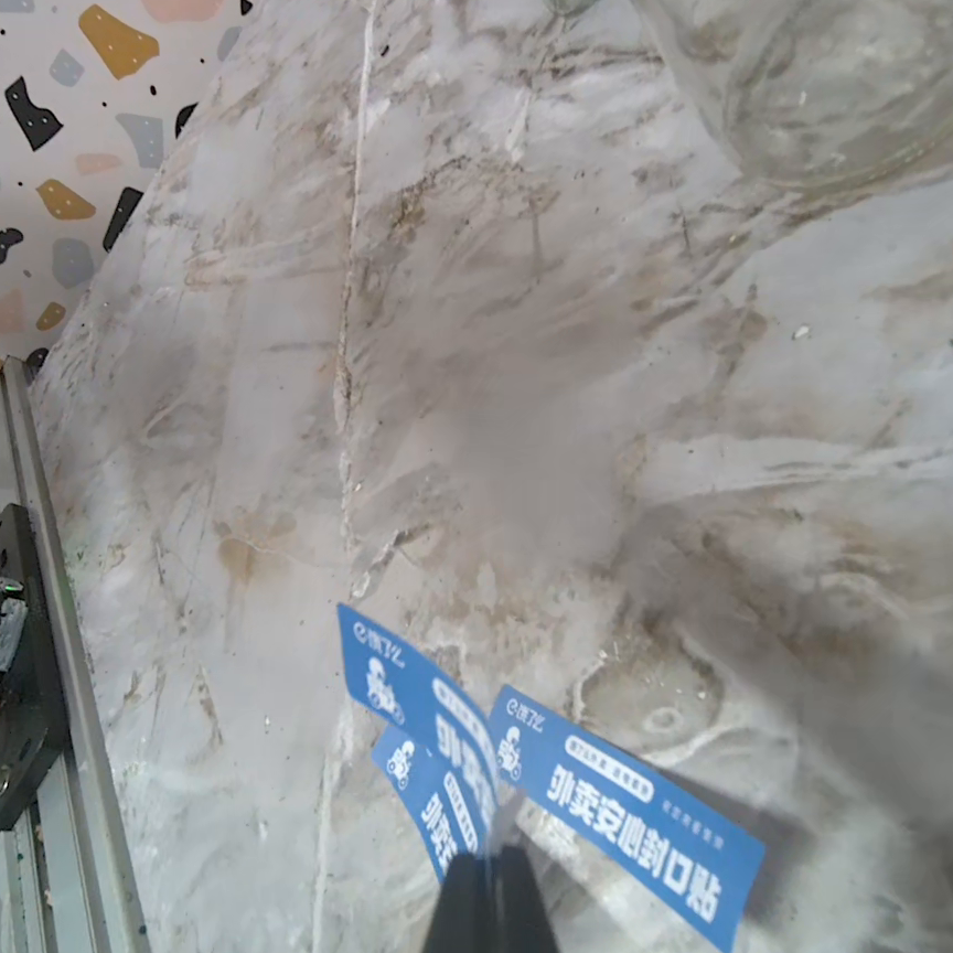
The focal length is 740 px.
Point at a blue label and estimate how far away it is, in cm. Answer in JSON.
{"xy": [676, 845], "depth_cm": 14.9}
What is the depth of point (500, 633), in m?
0.203
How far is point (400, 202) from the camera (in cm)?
31.4
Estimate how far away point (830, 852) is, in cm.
13.8
